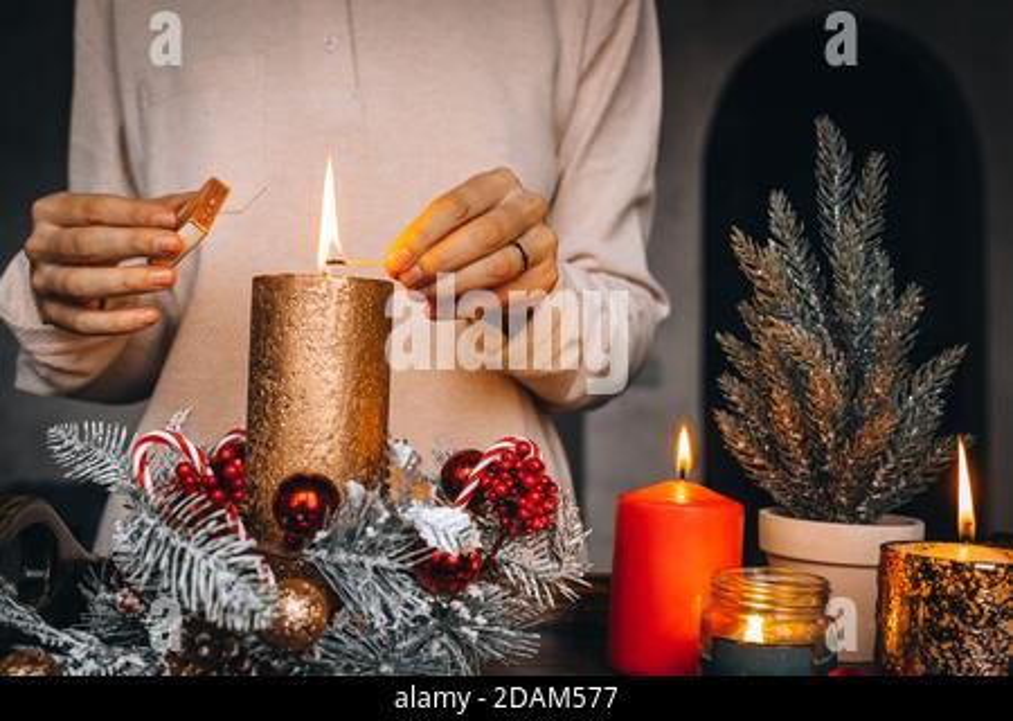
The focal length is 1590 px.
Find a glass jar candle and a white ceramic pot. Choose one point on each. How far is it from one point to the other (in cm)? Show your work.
Glass jar candle: pixel (766, 625), depth ≈ 80.5 cm
White ceramic pot: pixel (838, 566), depth ≈ 89.9 cm
Gap across the image ≈ 5.9 cm
Depth gap = 89.9 - 80.5 = 9.4 cm
Total distance = sqrt(gap across the image^2 + depth gap^2) = sqrt(5.9^2 + 9.4^2) = 11.1 cm
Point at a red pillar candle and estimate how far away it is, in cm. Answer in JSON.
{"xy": [667, 571], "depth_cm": 87.5}
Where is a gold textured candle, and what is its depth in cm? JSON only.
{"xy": [316, 388], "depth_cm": 82.7}
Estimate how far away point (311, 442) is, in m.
0.83
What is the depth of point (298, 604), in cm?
77.3
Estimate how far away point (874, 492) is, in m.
0.92
